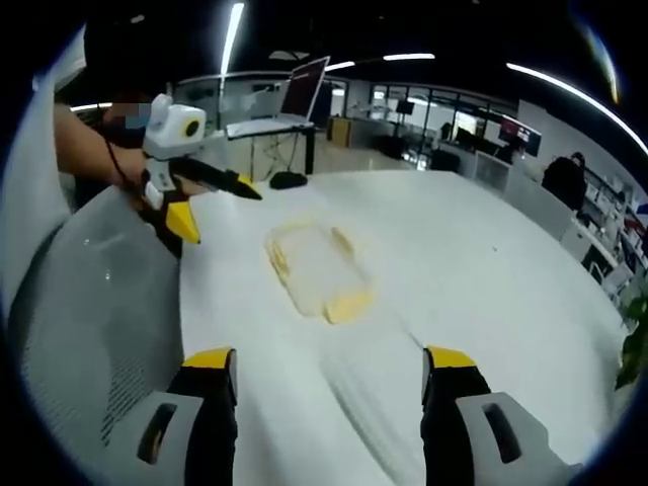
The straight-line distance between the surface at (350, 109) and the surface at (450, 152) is 104.2 inches.
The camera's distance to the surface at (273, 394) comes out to 6.3 inches.
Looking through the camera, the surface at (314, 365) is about 7.5 inches away.
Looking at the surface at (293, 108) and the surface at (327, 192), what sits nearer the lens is the surface at (327, 192).
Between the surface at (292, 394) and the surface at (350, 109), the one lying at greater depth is the surface at (350, 109).
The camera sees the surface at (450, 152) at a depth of 133.8 inches.
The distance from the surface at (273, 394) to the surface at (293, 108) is 32.5 inches.
